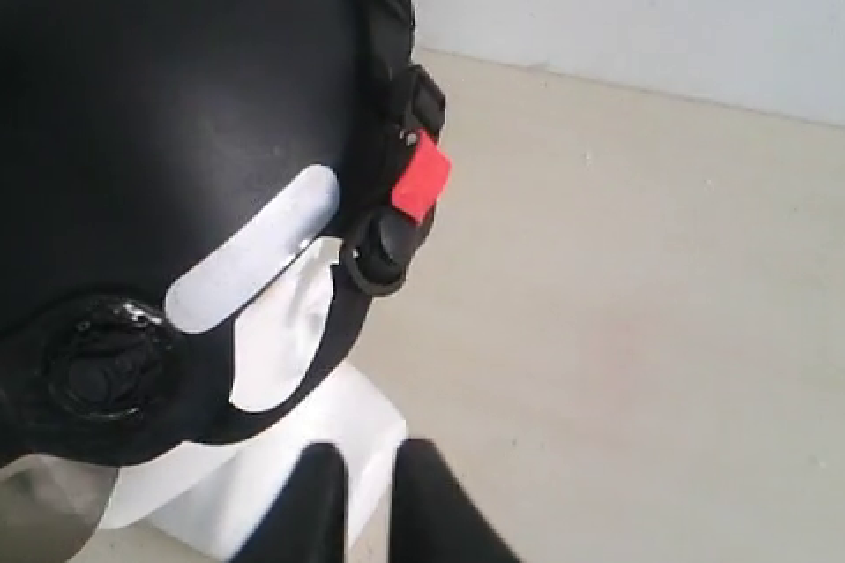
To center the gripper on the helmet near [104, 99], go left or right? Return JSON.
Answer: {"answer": "left"}
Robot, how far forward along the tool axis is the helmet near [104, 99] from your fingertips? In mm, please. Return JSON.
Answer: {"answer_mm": 148}
